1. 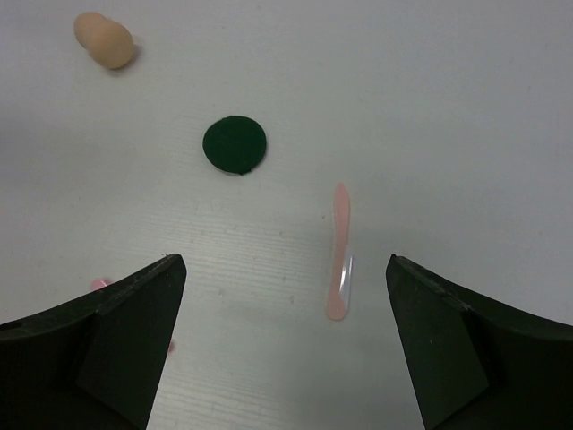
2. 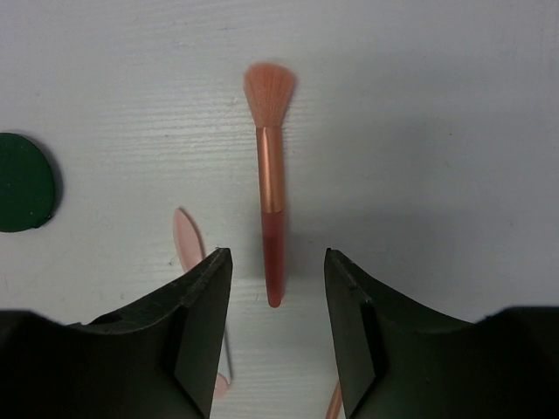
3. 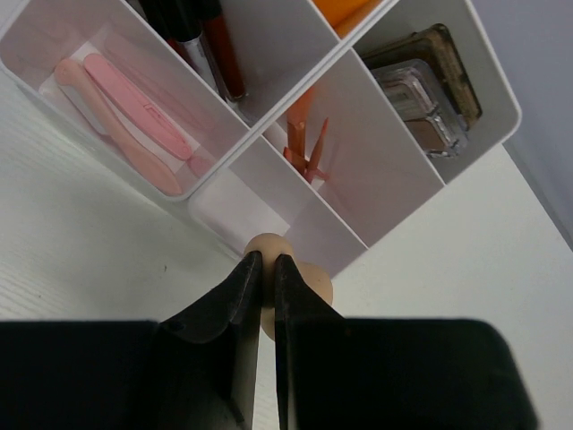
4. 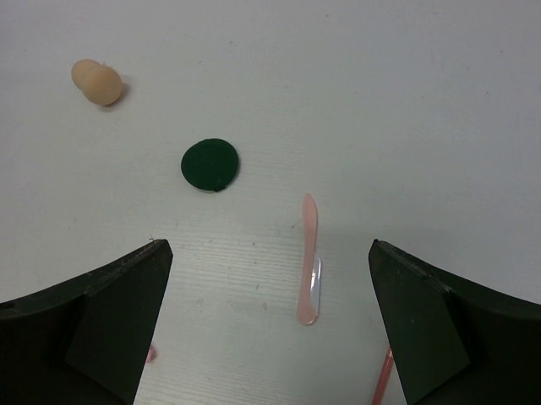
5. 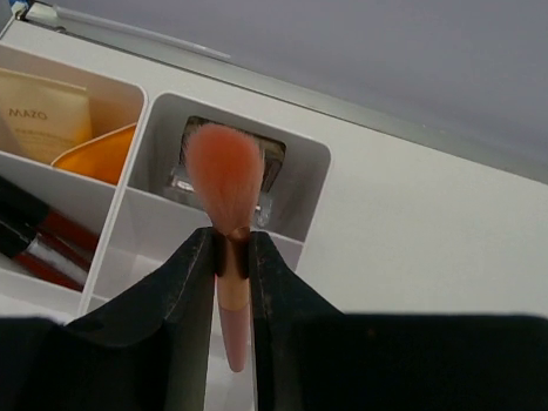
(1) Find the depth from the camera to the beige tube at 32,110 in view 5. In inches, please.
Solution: 8.5
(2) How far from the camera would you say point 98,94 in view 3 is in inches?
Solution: 7.7
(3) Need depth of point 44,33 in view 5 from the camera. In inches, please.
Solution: 15.0
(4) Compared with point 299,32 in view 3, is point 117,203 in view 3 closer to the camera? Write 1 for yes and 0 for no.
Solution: 0
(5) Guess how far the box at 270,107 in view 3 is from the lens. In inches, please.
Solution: 6.9
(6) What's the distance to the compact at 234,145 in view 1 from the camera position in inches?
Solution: 11.4
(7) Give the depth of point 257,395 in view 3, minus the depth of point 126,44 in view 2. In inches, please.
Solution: 4.6
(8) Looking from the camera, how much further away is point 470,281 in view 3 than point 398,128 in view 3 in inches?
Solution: 8.3
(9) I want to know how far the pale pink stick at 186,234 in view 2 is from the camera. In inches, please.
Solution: 7.1
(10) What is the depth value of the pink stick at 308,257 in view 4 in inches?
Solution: 10.6
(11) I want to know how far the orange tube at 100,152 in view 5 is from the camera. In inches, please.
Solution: 9.0
